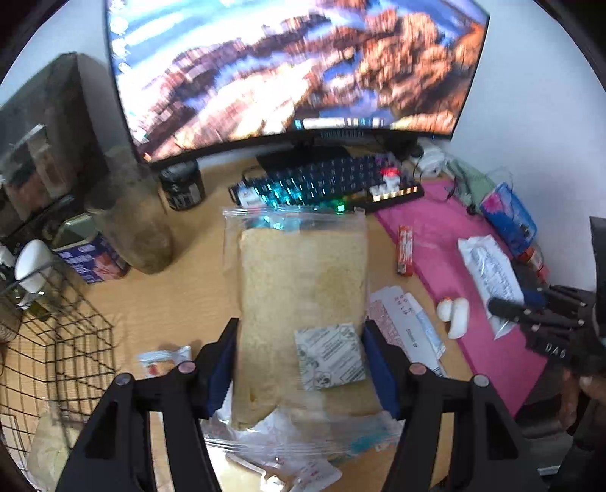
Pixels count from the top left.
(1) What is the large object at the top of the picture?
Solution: It is a computer monitor.
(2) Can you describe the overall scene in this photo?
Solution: A cluttered desk is seen from above, with a gripper holding a clear plastic bag of flat, pale contents in the foreground. Behind it are a lit keyboard and a large screen showing a rocky landscape. Packets, containers and a wire basket are scattered around, and a second black gripper reaches in from the right.
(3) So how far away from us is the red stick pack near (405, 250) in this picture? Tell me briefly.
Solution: The camera is separated from the red stick pack near (405, 250) by 288 mm.
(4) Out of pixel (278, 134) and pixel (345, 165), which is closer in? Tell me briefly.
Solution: Of pixel (278, 134) and pixel (345, 165), the one in front from the camera's view is pixel (278, 134).
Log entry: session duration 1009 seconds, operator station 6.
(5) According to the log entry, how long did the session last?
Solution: 1009 seconds
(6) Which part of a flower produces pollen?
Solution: The anther, which is part of the stamen, produces pollen.
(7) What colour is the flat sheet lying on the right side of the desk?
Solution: Pink
